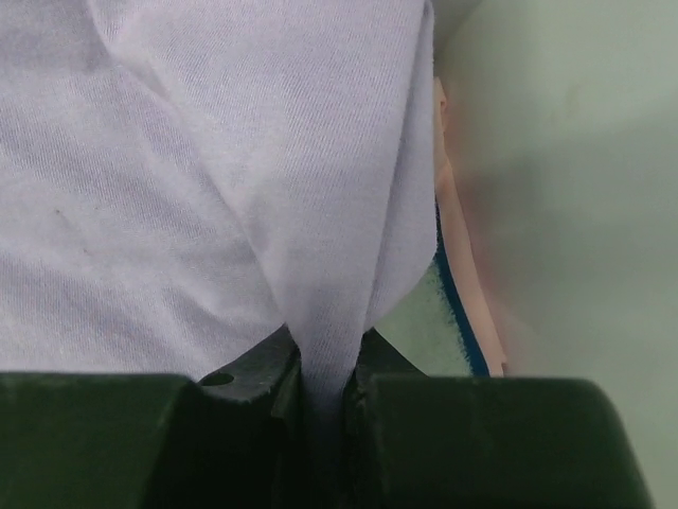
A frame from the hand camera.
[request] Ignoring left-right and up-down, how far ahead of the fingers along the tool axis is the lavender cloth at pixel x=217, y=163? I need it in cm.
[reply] 2.6 centimeters
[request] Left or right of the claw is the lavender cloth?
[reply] Left
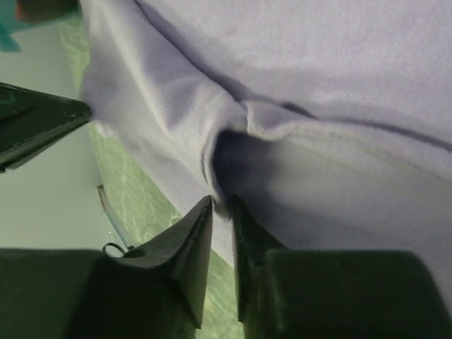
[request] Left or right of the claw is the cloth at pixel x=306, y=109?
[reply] Right
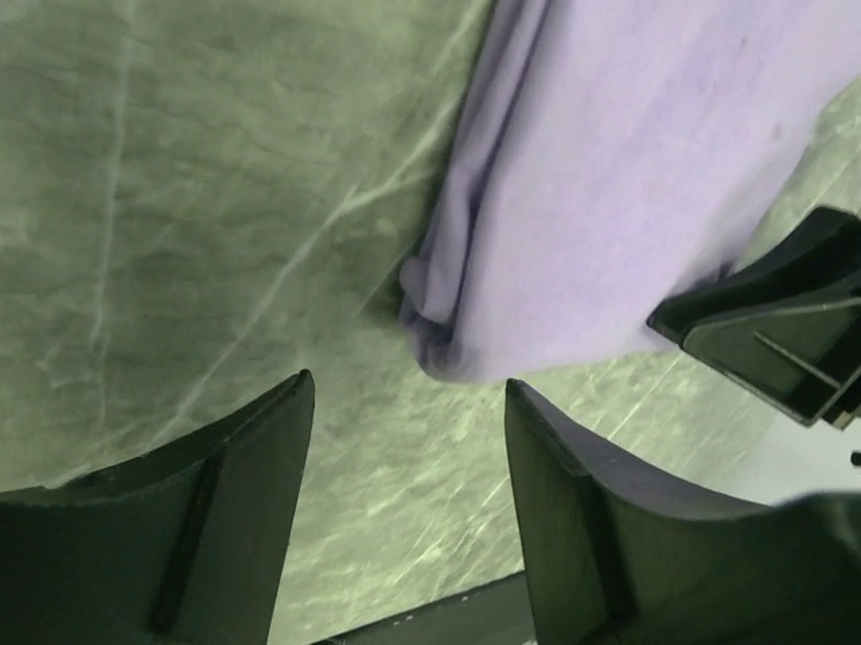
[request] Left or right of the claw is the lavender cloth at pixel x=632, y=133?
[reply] Right
